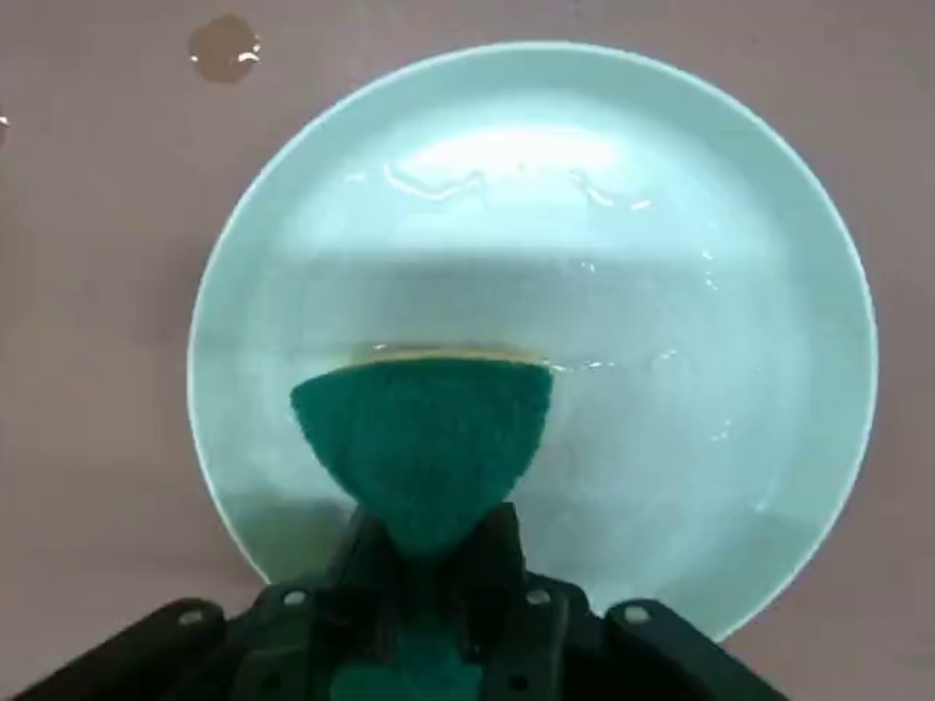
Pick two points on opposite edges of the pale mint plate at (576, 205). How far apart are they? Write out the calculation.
True span ≈ 17.6 cm
Edges: (202, 283), (876, 371)
Apparent span = √((876 - 202)² + (371 - 283)²) = 680 px
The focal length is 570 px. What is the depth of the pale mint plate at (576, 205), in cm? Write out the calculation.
Distance = focal length · true span / apparent span = 570 · 17.6 / 680 = 14.8 cm
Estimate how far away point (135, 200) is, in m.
0.16
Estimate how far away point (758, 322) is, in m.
0.16
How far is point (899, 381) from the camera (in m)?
0.17
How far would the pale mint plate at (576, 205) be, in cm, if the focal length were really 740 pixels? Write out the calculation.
Distance = focal length · true span / apparent span = 740 · 17.6 / 680 = 19.2 cm
